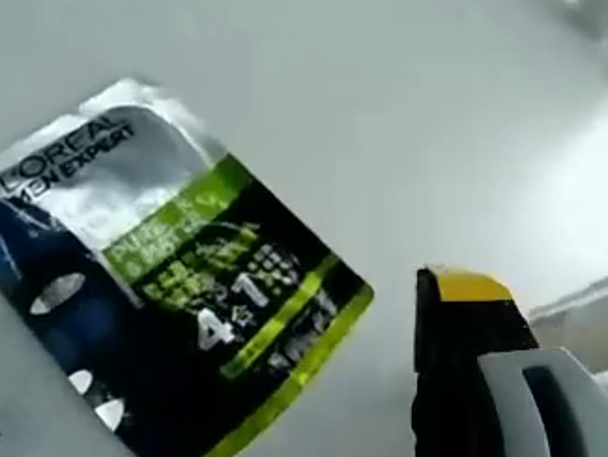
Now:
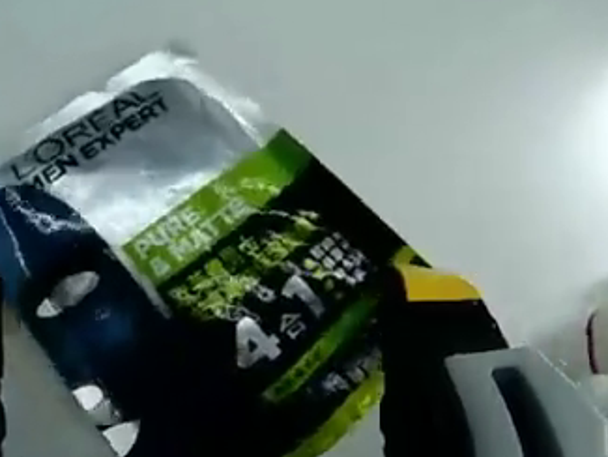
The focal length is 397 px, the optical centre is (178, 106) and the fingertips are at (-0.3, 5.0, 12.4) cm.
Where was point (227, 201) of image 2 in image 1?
[186, 214]
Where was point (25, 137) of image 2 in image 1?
[10, 154]
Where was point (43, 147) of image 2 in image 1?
[28, 163]
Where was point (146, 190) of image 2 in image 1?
[119, 203]
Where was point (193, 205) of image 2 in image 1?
[159, 217]
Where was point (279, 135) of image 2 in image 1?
[226, 159]
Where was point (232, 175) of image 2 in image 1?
[189, 192]
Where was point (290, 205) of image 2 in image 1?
[237, 217]
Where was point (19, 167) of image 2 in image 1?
[7, 181]
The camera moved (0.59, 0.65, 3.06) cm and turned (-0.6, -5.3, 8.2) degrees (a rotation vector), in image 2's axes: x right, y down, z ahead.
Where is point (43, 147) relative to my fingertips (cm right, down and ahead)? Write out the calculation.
Match in image 1: (28, 163)
Lens distortion: small
With the camera's turn undone = (28, 163) rotated by (0.6, 5.3, -8.2) degrees = (78, 175)
Parallax in x = 78 − 43 = 35 px
Pixels from centre = 78 − 178 = -100 px
Depth = (focal length × move right − pixels from centre × move ahead) ÷ parallax = (397 × 0.59 − (-100) × 3.06) ÷ 35 = (234.23 − (-306)) ÷ 35 = 540.23 ÷ 35 = 15.4 cm
Right of the camera ≈ -5.5 cm
Down from the camera ≈ 1.7 cm
Offset = (right, down, depth) − fingertips = (-5.5, 1.7, 15.4) − (-0.3, 5.0, 12.4) = (-5.2, -3.3, 3.0) cm
Would closing now pinch that exact spot? no
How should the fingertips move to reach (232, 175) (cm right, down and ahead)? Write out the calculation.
Match in image 1: (189, 192)
Lens distortion: small
With the camera's turn undone = (189, 192) rotated by (0.6, 5.3, -8.2) degrees = (238, 183)
Parallax in y = 183 − 175 = 8 px, too small to triangulate
Depth ≈ 14.1 cm
Right of the camera = (x − centre x) × depth ÷ focal length = (232 − 178) × 14.1 ÷ 397 = 1.9 cm
Down from the camera = (y − centre y) × depth ÷ focal length = (175 − 106) × 14.1 ÷ 397 = 2.5 cm
Offset = (right, down, depth) − fingertips = (1.9, 2.5, 14.1) − (-0.3, 5.0, 12.4) = (2.2, -2.5, 1.7) cm
Would closing now pinch that exact spot? no
